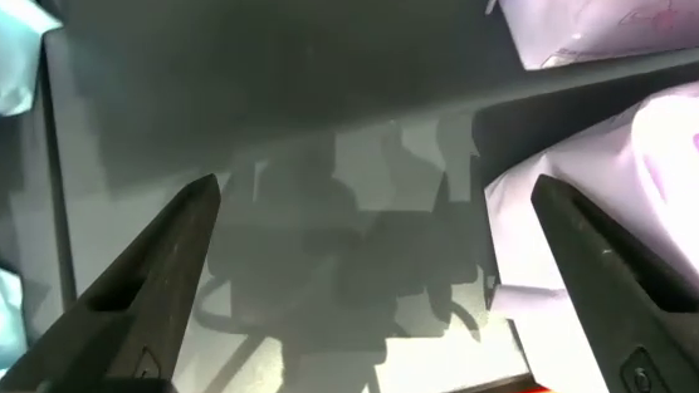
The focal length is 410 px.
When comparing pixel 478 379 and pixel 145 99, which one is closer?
pixel 478 379

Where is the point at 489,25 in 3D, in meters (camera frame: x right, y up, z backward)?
(0.071, 0.087, -0.212)

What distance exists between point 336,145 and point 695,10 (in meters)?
0.151

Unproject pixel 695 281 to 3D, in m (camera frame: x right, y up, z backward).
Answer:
(0.070, -0.017, -0.084)

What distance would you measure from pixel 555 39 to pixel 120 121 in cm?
20.2

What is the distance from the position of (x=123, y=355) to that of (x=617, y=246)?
4.01 inches

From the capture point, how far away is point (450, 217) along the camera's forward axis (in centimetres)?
19.1

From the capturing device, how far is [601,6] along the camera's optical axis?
0.149m

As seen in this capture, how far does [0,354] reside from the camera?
158 millimetres

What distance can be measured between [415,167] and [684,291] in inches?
4.93

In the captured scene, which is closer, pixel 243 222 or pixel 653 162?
pixel 653 162

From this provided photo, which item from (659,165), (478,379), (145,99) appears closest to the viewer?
(659,165)

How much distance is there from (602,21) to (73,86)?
0.237m

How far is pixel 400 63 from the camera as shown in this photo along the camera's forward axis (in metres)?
0.207

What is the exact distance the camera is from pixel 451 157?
19.8 cm

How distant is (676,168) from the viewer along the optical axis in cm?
8.8

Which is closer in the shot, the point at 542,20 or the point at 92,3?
the point at 542,20

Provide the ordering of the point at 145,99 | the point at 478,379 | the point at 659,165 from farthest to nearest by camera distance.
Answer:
the point at 145,99
the point at 478,379
the point at 659,165

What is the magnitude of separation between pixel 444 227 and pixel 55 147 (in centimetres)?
18.8

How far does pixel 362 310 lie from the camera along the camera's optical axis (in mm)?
182

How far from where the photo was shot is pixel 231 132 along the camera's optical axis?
0.199 metres

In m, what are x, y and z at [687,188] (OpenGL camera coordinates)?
(0.071, 0.002, -0.087)

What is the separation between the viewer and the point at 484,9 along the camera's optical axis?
0.702 feet
